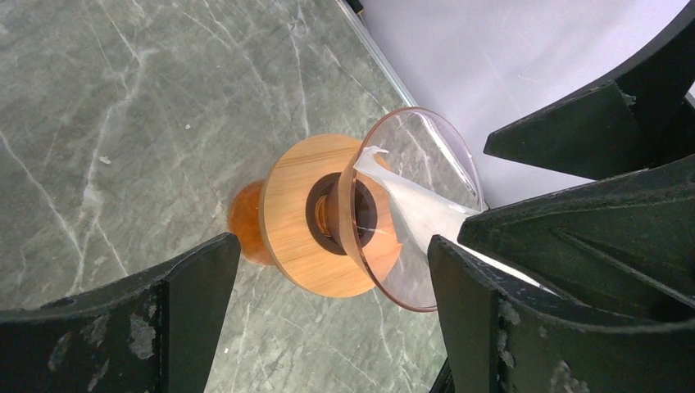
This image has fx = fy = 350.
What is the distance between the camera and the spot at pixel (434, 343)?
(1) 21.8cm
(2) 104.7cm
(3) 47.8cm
(3) 47.8cm
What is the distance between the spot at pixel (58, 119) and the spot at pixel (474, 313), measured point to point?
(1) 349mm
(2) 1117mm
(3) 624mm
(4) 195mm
(1) 349mm
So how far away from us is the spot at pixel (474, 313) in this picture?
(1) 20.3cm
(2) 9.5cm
(2) 9.5cm
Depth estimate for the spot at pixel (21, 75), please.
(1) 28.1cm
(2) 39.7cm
(1) 28.1cm
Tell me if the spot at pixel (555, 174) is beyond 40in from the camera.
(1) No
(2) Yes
(1) No
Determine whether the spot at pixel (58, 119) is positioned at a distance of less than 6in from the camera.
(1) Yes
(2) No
(2) No
